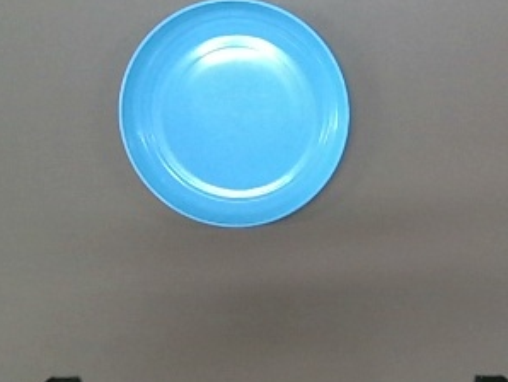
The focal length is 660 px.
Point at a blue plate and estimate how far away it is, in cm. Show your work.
Position in the image: (236, 115)
Edge pixels: (120, 112), (348, 112)
Size in the image = 348 − 120 = 228 px
Actual size ≈ 19.7 cm
Distance from the camera = focal length × actual size / size in the image = 660 × 19.7 / 228 = 57.0 cm
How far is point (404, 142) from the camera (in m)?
0.597
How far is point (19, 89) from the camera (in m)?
0.586
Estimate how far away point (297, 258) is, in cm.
60.8
